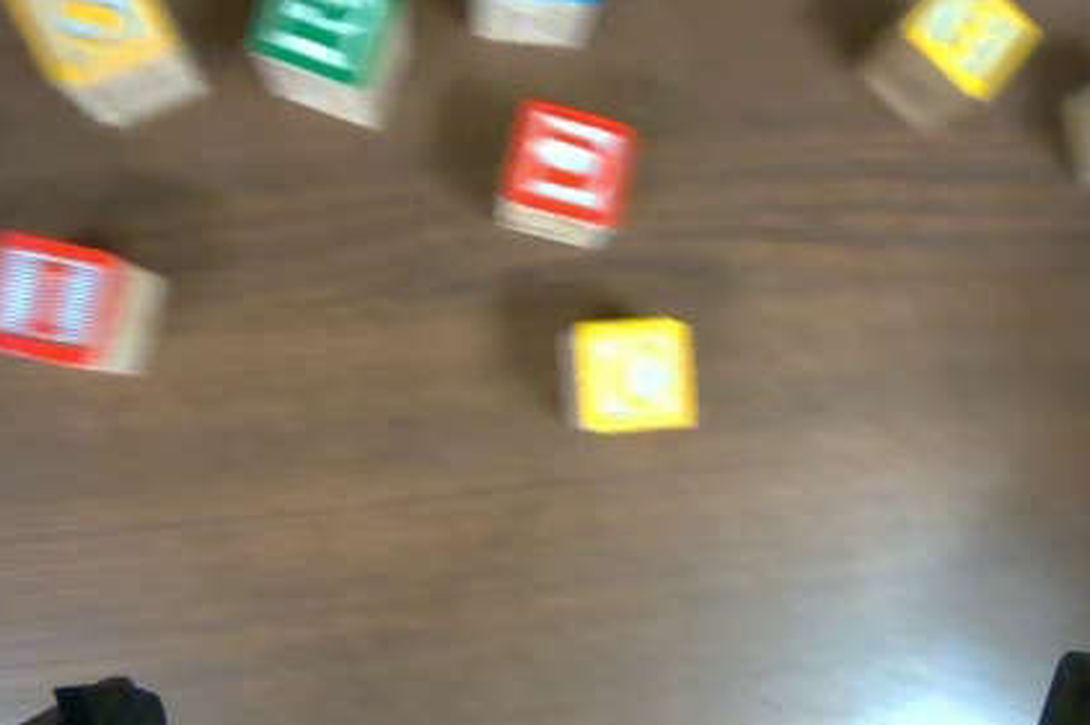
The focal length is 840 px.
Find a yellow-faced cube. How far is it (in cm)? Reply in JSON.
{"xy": [630, 356], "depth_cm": 23.7}
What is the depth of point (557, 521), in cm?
26.5
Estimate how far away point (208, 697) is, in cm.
24.9
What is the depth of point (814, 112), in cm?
27.6
